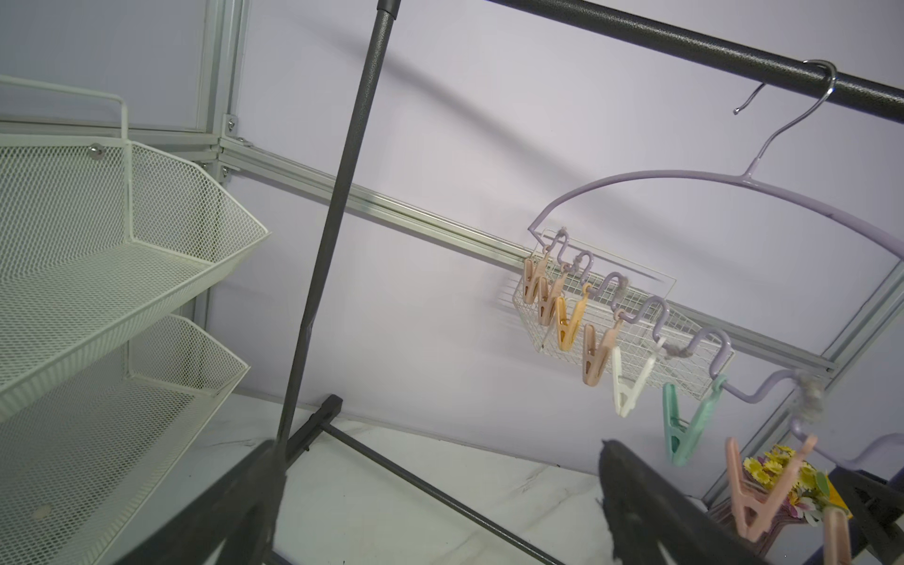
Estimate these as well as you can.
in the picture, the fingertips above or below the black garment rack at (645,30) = below
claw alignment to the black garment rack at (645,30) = 16.1 centimetres to the right / 13.9 centimetres up
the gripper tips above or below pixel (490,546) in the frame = above
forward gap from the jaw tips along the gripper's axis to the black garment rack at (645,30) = 24.7 centimetres
